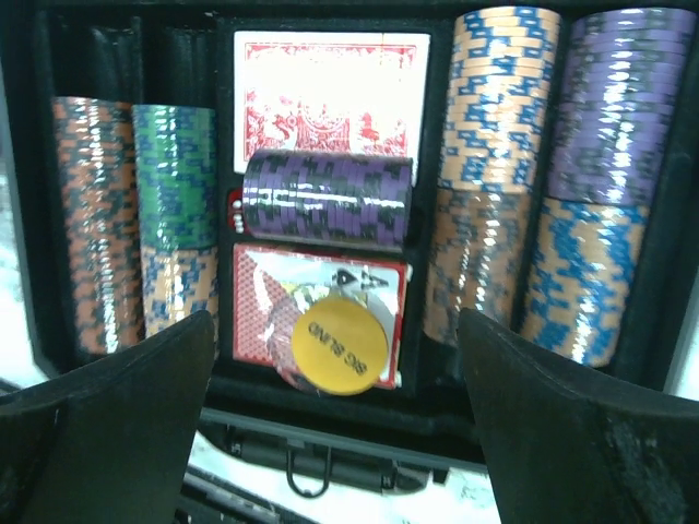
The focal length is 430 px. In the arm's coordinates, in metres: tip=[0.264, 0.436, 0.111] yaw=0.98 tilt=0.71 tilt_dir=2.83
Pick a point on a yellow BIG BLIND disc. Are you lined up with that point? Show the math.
Yellow BIG BLIND disc: at (339, 338)
Where the gripper would land if lowered vertically: (371, 280)
Offset right in the picture ≈ -0.013 m
Offset up in the picture ≈ -0.027 m
Picture right, in the arm's axes = (cos(yaw), sin(yaw)) = (cos(0.98), sin(0.98)) = (0.557, 0.830)
Picture up, in the arm's axes = (-sin(yaw), cos(yaw)) = (-0.830, 0.557)
Move = offset right * picture right + offset up * picture up = -0.013 * (0.557, 0.830) + (-0.027) * (-0.830, 0.557) = (0.015, -0.026) m
Goal = tip + move = (0.264, 0.436) + (0.015, -0.026) = (0.279, 0.410) m
Length of the move = sqrt(0.015^2 + (-0.026)^2) = 0.030 m
Lined up (within 0.02 m)? 0.030 >= 0.02, so no
